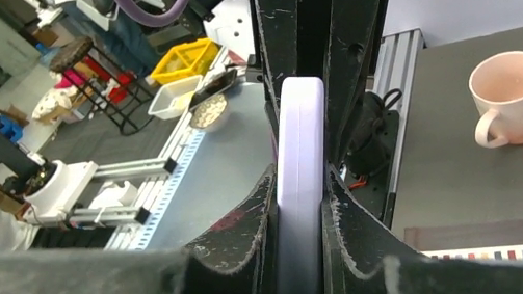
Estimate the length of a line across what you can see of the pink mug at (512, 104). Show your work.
True size ≈ 11.7 cm
Opposite edges: (506, 52), (517, 143)
Size in pixels = sqrt((517 - 506)^2 + (143 - 52)^2) = 92 px
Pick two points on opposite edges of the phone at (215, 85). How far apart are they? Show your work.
True size ≈ 13.6 cm
Opposite edges: (190, 102), (237, 73)
Size in pixels = sqrt((237 - 190)^2 + (102 - 73)^2) = 55 px
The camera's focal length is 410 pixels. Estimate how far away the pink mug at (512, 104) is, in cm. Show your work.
Depth = focal length * true size / size in pixels = 410 * 11.7 / 92 = 52.1 cm
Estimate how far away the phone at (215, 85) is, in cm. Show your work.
Depth = focal length * true size / size in pixels = 410 * 13.6 / 55 = 101.4 cm
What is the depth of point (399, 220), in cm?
53.5
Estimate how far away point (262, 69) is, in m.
0.229
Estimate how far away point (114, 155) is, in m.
2.860
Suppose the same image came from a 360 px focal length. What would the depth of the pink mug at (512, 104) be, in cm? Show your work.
Depth = focal length * true size / size in pixels = 360 * 11.7 / 92 = 45.8 cm
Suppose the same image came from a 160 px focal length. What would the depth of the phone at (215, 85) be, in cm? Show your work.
Depth = focal length * true size / size in pixels = 160 * 13.6 / 55 = 39.6 cm
